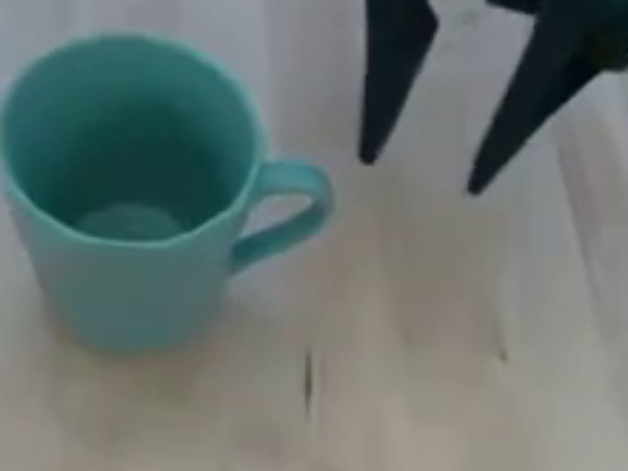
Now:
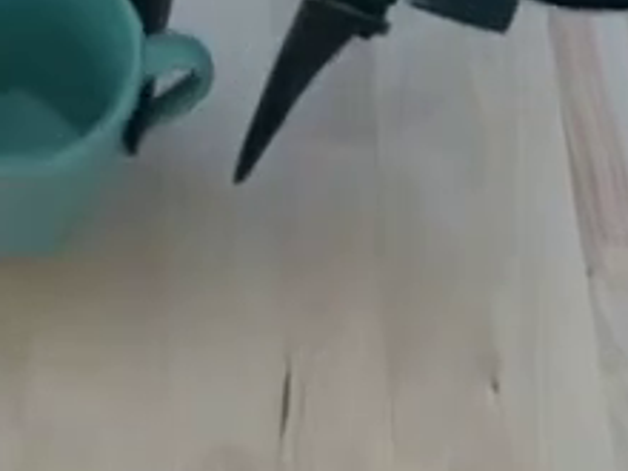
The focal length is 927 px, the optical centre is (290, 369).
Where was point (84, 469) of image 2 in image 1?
[126, 455]
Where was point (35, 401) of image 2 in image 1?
[76, 395]
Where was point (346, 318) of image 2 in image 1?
[359, 304]
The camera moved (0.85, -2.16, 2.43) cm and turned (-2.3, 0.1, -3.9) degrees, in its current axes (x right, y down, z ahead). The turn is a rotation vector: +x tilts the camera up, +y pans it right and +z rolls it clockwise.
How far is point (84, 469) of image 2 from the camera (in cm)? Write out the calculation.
Match in image 1: (126, 455)
Lens distortion: small
Without the rotation = (126, 455) rotated by (2.3, -0.1, 3.9) degrees = (121, 406)
Parallax in y = 406 - 469 = -63 px
Pixels from centre = 406 - 369 = 37 px
Depth = (focal length * move down - pixels from centre * move ahead) / parallax = (927 * (-2.16) - 37 * 2.43) / (-63) = (-2002.32 - 89.91) / (-63) = -2092.23 / (-63) = 33.2 cm
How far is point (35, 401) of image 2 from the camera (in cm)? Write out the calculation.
Match in image 1: (76, 395)
Lens distortion: small
Without the rotation = (76, 395) rotated by (2.3, -0.1, 3.9) degrees = (74, 343)
Parallax in y = 343 - 401 = -58 px
Pixels from centre = 343 - 369 = -26 px
Depth = (focal length * move down - pixels from centre * move ahead) / parallax = (927 * (-2.16) - (-26) * 2.43) / (-58) = (-2002.32 - (-63.18)) / (-58) = -1939.14 / (-58) = 33.4 cm
